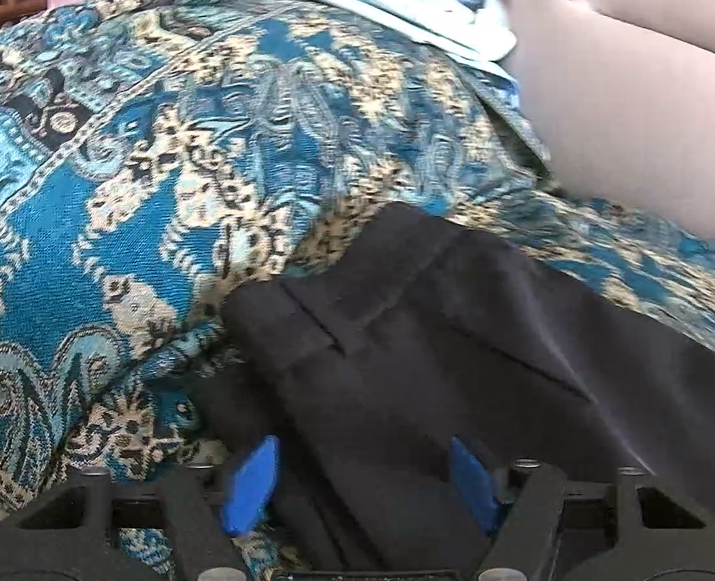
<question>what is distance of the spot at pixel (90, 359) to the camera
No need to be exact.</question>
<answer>I'd say 17 centimeters.</answer>
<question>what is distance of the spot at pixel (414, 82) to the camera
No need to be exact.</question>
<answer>I'd say 40 centimeters.</answer>
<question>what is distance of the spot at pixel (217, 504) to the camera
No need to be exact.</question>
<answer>I'd say 8 centimeters.</answer>
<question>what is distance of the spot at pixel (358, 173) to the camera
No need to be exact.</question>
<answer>I'd say 31 centimeters.</answer>
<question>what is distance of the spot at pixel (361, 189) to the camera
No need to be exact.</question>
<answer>I'd say 31 centimeters.</answer>
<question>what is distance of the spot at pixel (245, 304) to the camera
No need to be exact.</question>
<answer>I'd say 21 centimeters.</answer>
